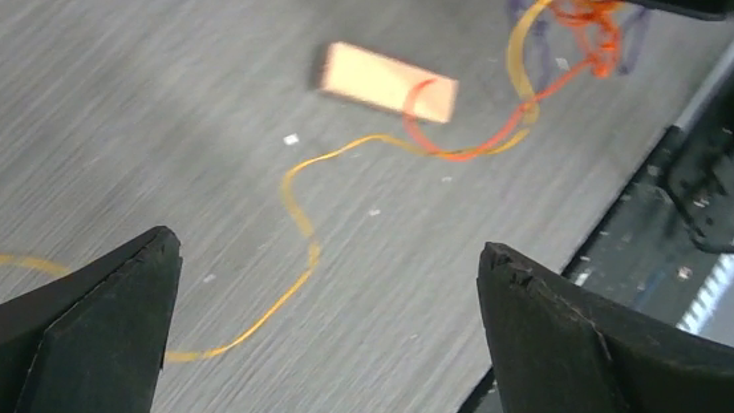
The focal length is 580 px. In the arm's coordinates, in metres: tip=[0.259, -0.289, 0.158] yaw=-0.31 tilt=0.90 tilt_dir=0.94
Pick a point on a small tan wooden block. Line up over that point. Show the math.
Small tan wooden block: pixel (372, 79)
Where the gripper would land: (222, 205)
Error right in the image ≈ 0.075 m
Error up in the image ≈ 0.064 m
Image right, in the arm's axes = (cos(yaw), sin(yaw)) = (cos(-0.31), sin(-0.31)) = (0.952, -0.305)
Image up, in the arm's axes = (-sin(yaw), cos(yaw)) = (0.305, 0.952)
Move = error right × image right + error up × image up = 0.075 × (0.952, -0.305) + 0.064 × (0.305, 0.952) = (0.091, 0.038) m
New position = tip + move = (0.259, -0.289) + (0.091, 0.038) = (0.350, -0.251) m
Distance to move = √(0.091² + 0.038²) = 0.099 m
Already lined up (within 0.02 m)? 0.099 ≥ 0.02, so no
